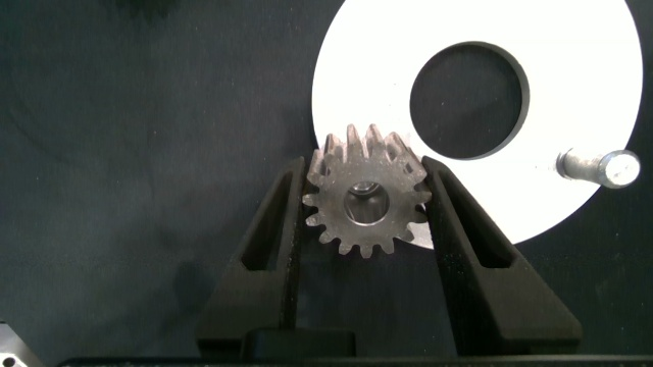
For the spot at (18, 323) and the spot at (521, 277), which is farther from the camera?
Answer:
spot at (18, 323)
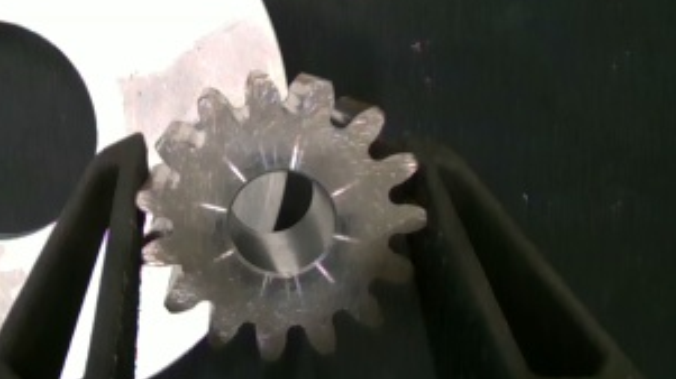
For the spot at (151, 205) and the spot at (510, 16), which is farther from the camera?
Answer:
spot at (510, 16)
